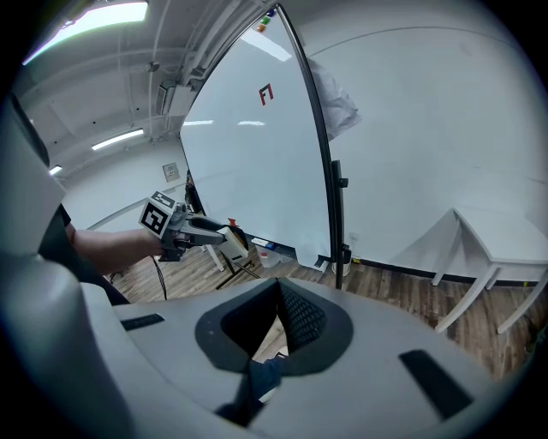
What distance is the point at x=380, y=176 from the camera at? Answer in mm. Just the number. 848
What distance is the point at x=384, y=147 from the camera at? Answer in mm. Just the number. 736
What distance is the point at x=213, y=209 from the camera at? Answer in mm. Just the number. 980
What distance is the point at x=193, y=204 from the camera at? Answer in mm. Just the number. 1985
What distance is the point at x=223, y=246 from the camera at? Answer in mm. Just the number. 312
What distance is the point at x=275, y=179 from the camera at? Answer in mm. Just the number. 442
